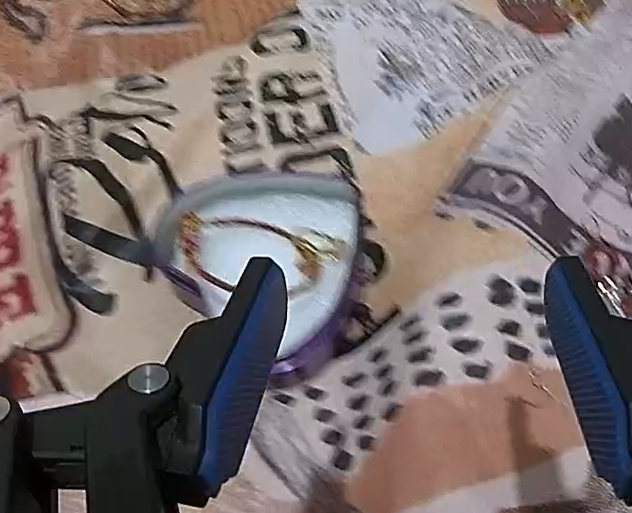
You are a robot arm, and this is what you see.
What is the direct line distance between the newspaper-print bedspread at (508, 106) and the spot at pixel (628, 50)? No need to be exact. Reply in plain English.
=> Approximately 13 cm.
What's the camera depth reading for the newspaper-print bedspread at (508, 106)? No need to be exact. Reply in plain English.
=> Maybe 29 cm.
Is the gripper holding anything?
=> No, nothing is held between its fingers.
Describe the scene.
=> A black and blue gripper is held over a cloth printed with lettering and newspaper-like patterns. Between its fingers and to the left sits a purple container with a pale interior, holding a thin reddish and gold loop that looks like a bracelet. Something small, red and shiny is partly visible at the right edge.
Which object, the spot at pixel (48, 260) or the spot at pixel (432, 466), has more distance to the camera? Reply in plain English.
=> It's the spot at pixel (48, 260).
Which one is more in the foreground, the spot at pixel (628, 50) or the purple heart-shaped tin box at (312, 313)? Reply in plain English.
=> The purple heart-shaped tin box at (312, 313) is closer to the camera.
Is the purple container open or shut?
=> The purple container is open.
